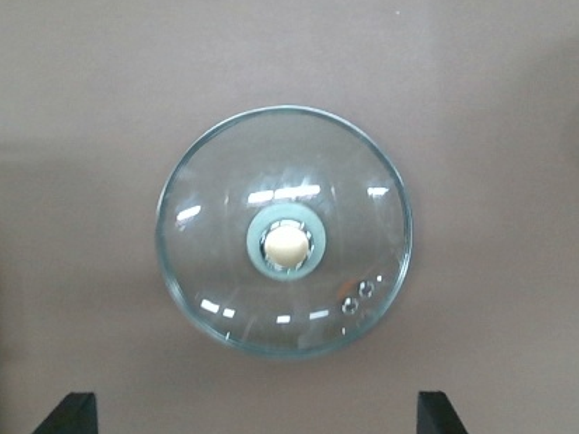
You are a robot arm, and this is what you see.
> Please give the three-axis offset from the jaws to the lid seen at (283, 238). Give it in cm. A rough figure will do. Say it as you would aloud.
Right by zero centimetres, up by zero centimetres and forward by twenty-nine centimetres.
